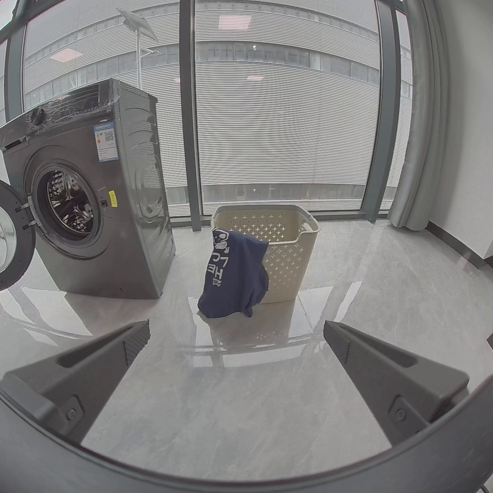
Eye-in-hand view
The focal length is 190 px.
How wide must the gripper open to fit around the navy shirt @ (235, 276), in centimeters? From the image, the width of the navy shirt @ (235, 276) is estimated at 22.8 cm.
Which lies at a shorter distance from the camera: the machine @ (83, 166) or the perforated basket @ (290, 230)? Comparing the machine @ (83, 166) with the perforated basket @ (290, 230), the nearer to the camera is the machine.
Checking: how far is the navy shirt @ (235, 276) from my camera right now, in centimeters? The z-distance from the camera to the navy shirt @ (235, 276) is 60.5 cm.
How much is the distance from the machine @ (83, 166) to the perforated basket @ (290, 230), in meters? Between the machine @ (83, 166) and the perforated basket @ (290, 230), the distance is 0.847 m.
